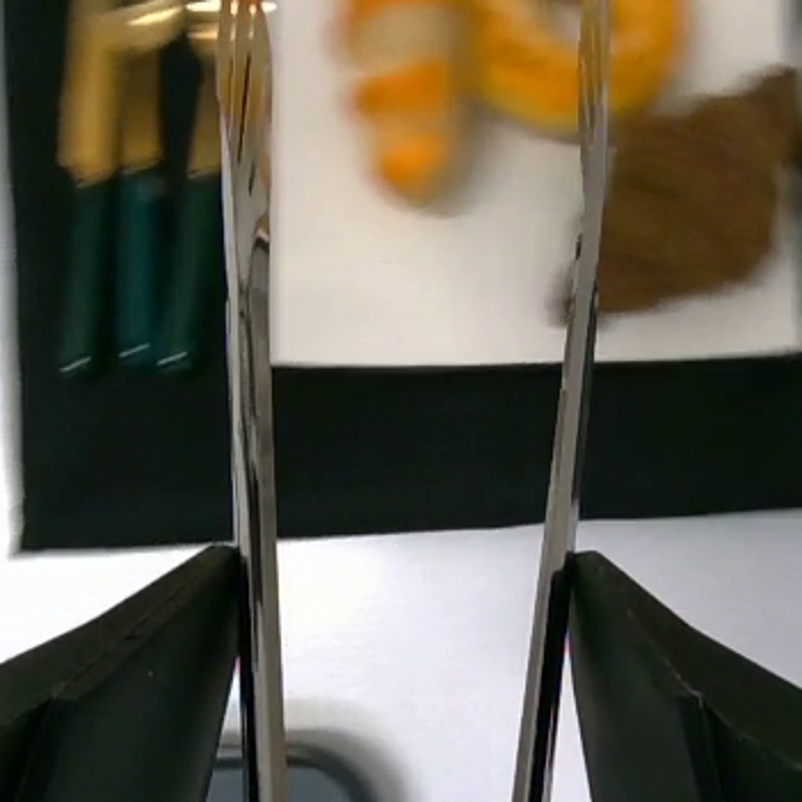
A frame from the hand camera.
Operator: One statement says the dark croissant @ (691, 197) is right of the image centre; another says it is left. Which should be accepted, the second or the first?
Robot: The first.
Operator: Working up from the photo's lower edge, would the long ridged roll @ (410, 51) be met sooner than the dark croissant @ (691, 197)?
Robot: No.
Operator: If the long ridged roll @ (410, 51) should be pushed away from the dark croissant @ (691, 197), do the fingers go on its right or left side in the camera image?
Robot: Right.
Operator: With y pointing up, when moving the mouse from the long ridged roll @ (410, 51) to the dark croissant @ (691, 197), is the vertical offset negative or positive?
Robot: Negative.
